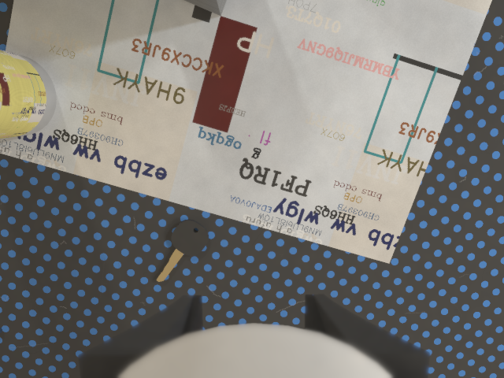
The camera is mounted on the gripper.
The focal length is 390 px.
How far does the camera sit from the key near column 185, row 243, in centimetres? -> 30.8 cm.
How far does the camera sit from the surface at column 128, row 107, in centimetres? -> 28.9 cm.
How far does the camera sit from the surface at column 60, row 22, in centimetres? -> 27.7 cm.
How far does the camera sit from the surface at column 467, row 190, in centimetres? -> 30.6 cm.
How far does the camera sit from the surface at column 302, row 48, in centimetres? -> 28.3 cm.
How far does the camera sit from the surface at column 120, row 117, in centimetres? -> 29.0 cm.
